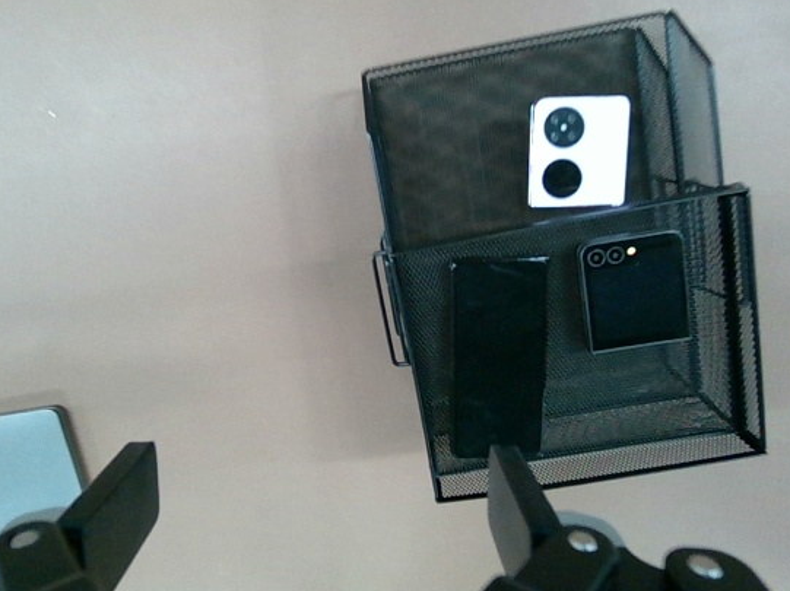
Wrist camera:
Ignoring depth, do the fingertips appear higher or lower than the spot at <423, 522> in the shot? Higher.
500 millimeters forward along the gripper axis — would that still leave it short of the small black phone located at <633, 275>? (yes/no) No.
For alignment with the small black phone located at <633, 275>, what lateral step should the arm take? 0.202 meters to the right.
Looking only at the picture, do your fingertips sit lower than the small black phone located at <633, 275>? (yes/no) Yes.
